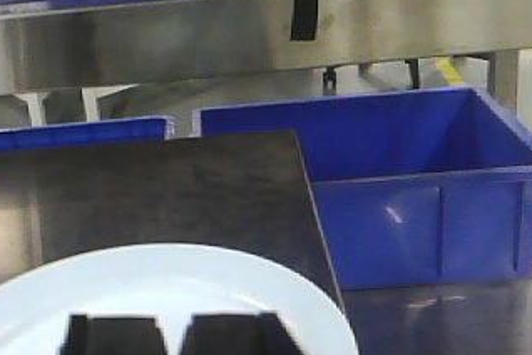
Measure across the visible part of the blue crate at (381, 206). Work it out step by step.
Actual span ~ 28.6 cm
Endpoints: (376, 94), (386, 285)
Apparent span = sqrt((386 - 376)**2 + (285 - 94)**2) = 191 px
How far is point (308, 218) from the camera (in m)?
0.482
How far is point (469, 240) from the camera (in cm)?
110.4
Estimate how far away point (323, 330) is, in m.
0.357
